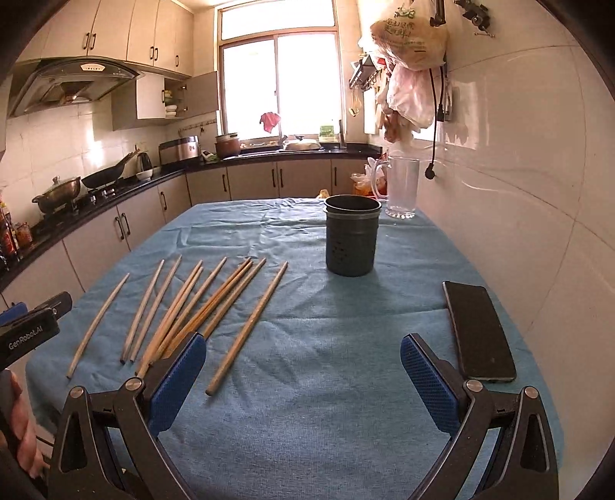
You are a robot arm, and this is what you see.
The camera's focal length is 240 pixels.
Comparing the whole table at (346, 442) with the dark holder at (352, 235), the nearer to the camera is the whole table.
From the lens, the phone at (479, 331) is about 207 millimetres away.
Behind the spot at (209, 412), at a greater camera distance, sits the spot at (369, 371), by 36 millimetres.
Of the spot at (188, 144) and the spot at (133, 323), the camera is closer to the spot at (133, 323).
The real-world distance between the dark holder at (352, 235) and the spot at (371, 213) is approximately 38 millimetres.
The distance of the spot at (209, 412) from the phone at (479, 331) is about 288 millimetres.
